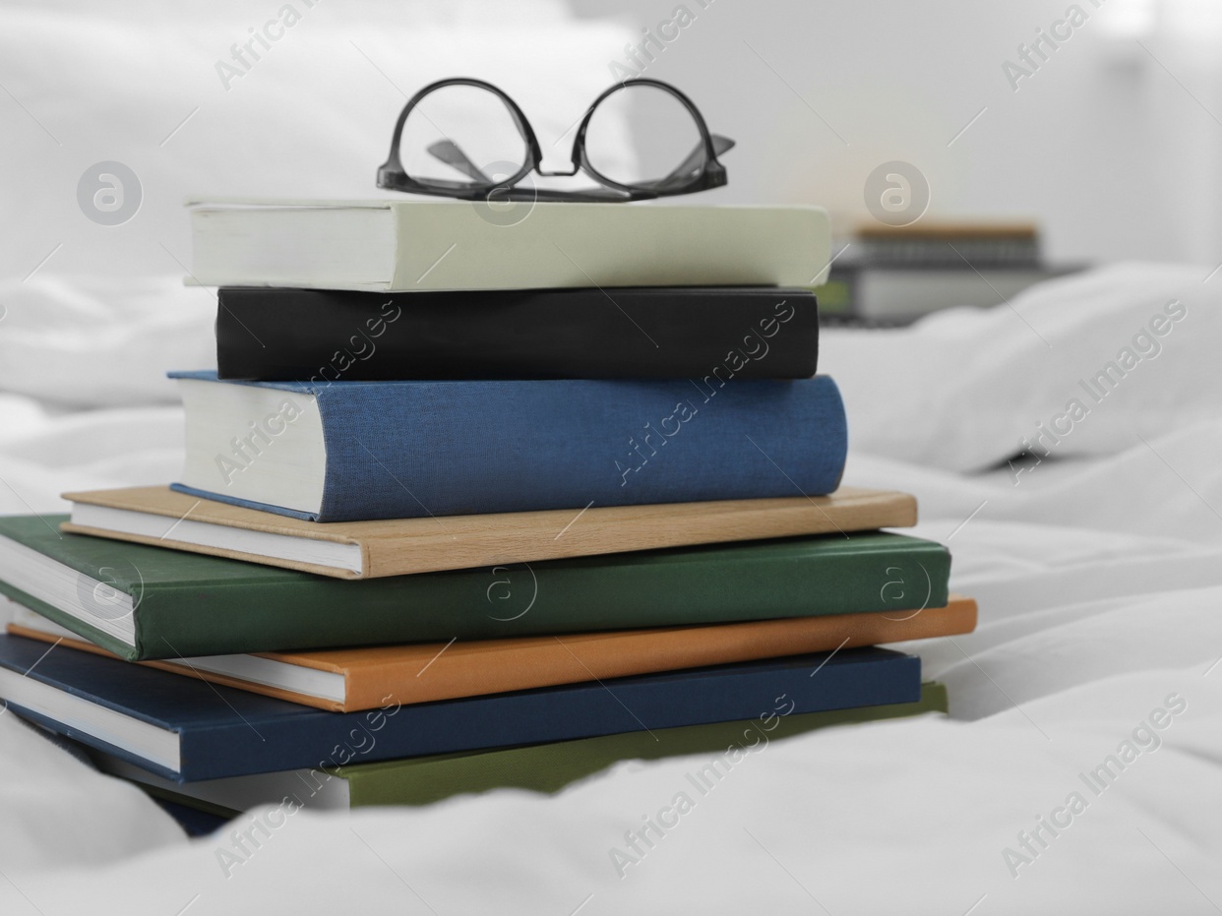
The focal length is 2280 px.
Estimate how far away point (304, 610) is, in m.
0.73
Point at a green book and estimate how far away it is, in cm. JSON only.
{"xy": [437, 601], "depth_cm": 74.6}
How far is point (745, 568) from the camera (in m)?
0.80
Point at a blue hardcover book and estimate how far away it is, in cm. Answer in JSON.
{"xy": [429, 729], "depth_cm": 72.5}
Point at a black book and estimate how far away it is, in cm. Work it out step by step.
Location: (517, 334)
Edge pixels: (214, 334), (815, 334)
Size in pixels = 815 − 214 = 601 px
Real size ≈ 21.1 cm
Depth = focal length × real size / size in pixels = 2280 × 21.1 / 601 = 80.0 cm
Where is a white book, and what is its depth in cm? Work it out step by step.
Location: (504, 243)
Edge pixels: (193, 243), (830, 243)
Size in pixels = 830 − 193 = 637 px
Real size ≈ 22.5 cm
Depth = focal length × real size / size in pixels = 2280 × 22.5 / 637 = 80.5 cm
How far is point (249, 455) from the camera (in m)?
0.79
